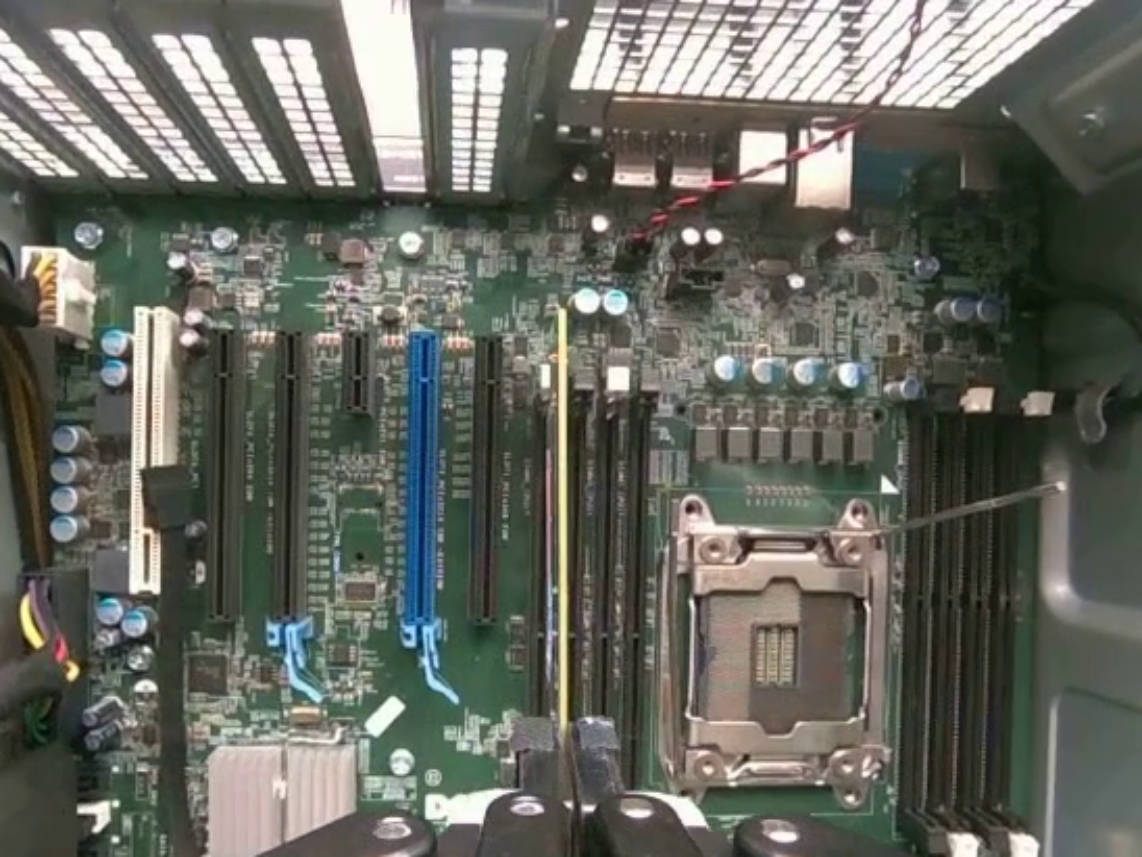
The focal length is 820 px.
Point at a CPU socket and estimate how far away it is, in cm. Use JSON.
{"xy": [772, 611], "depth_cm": 26.8}
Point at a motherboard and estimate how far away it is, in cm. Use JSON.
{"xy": [795, 378], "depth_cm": 26.3}
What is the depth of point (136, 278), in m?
0.26
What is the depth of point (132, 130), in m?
0.21
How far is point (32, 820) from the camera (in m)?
0.21
